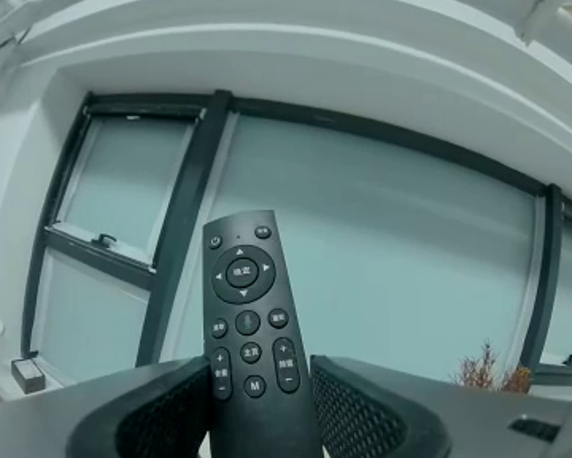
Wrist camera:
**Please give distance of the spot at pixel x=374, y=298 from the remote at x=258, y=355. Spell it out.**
eight hundred ninety-eight millimetres

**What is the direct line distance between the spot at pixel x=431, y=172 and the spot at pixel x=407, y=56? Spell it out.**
four hundred seventy-seven millimetres

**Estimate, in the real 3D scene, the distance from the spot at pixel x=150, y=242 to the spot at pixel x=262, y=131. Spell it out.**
seven hundred twenty-four millimetres

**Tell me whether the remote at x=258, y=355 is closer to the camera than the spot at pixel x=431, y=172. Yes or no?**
yes

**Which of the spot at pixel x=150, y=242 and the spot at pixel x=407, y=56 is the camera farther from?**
the spot at pixel x=150, y=242

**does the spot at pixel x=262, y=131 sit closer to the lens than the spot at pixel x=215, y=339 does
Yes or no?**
no

